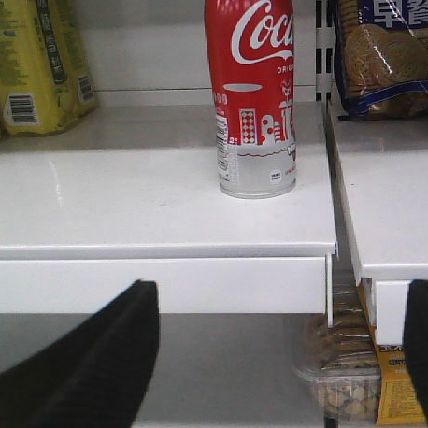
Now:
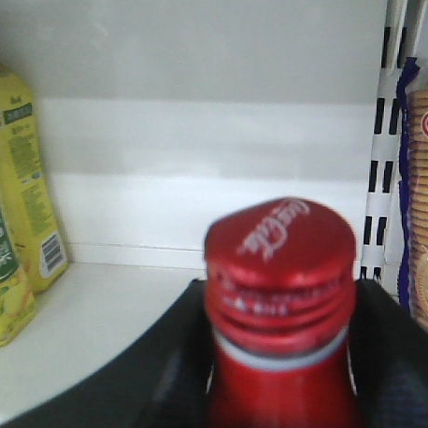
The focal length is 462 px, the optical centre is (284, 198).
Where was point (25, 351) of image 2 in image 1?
[77, 133]
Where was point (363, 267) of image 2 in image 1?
[318, 93]
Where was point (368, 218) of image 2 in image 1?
[318, 50]
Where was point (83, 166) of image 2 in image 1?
[104, 22]
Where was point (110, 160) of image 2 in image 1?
[124, 15]
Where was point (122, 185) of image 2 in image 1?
[134, 36]
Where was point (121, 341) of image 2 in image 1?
[144, 127]
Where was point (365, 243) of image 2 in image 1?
[318, 72]
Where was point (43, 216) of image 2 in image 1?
[78, 57]
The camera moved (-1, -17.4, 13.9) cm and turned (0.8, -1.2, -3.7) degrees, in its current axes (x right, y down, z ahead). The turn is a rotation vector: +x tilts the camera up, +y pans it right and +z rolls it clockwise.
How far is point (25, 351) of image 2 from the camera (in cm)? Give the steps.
In image 1: (77, 133)
Lens distortion: small
With the camera's turn undone = (77, 133) rotated by (-0.8, 1.2, 3.7) degrees = (93, 127)
Parallax in y = 127 − 351 = -224 px
Pixels from centre = 127 − 198 = -71 px
Depth = (focal length × move down − pixels from centre × move ahead) ÷ parallax = (462 × (-17.4) − (-71) × 13.9) ÷ (-224) = (-8038.8 − (-986.9)) ÷ (-224) = -7051.9 ÷ (-224) = 31.5 cm
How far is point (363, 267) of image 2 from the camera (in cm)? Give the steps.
In image 1: (318, 93)
Lens distortion: small
With the camera's turn undone = (318, 93) rotated by (-0.8, 1.2, 3.7) degrees = (334, 102)
Parallax in y = 102 − 267 = -165 px
Pixels from centre = 102 − 198 = -96 px
Depth = (focal length × move down − pixels from centre × move ahead) ÷ parallax = (462 × (-17.4) − (-96) × 13.9) ÷ (-165) = (-8038.8 − (-1334.4)) ÷ (-165) = -6704.4 ÷ (-165) = 40.6 cm
